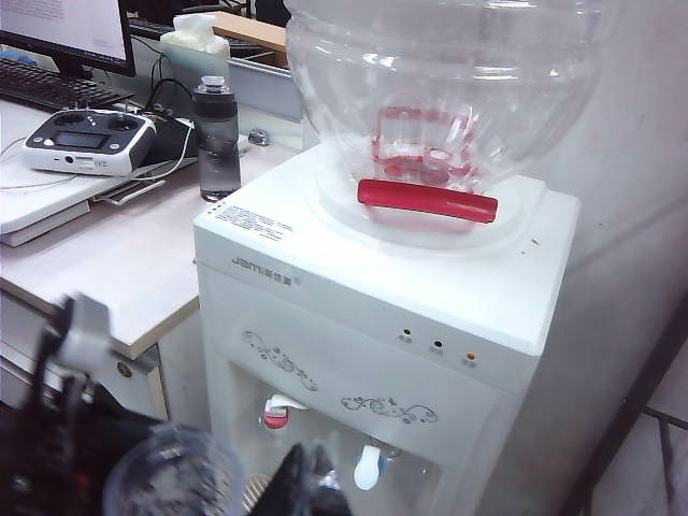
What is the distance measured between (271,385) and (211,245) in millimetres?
149

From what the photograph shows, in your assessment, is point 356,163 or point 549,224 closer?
point 356,163

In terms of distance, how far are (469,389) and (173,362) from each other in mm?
440

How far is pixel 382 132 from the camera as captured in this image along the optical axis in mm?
355

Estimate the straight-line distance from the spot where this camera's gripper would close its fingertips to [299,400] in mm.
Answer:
380

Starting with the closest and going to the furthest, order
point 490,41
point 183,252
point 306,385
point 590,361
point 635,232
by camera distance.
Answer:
point 490,41 < point 306,385 < point 635,232 < point 590,361 < point 183,252

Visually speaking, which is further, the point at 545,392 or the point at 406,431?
the point at 545,392

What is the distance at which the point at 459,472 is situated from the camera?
0.408 meters

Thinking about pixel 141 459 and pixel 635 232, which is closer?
pixel 141 459

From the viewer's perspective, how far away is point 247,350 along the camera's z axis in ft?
1.529

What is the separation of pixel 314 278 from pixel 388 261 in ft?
0.200

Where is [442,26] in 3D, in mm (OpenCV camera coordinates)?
(56, -140, 299)

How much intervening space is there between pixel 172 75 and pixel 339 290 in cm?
94.8

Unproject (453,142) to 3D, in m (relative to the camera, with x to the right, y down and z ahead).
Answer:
(0.074, -0.082, 0.352)

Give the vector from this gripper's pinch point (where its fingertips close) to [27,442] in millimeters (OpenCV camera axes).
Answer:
(-183, 73, 194)

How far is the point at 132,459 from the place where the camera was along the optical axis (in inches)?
12.73

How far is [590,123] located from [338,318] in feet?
1.152

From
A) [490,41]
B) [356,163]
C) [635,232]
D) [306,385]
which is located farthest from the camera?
[635,232]

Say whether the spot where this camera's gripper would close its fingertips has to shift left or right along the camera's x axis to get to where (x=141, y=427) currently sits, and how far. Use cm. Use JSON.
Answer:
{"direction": "left", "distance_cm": 13.4}

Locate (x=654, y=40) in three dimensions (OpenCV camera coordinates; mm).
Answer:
(288, -205, 463)

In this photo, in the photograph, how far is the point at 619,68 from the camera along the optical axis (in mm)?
486

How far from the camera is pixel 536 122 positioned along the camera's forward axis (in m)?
0.352

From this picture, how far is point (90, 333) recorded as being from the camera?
11.01 inches

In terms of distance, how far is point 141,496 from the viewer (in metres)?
0.322

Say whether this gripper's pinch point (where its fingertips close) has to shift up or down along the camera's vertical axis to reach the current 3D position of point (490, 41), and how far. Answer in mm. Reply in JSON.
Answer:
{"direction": "up", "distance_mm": 169}

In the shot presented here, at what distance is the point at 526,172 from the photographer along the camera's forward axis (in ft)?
1.875

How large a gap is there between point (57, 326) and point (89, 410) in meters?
0.083
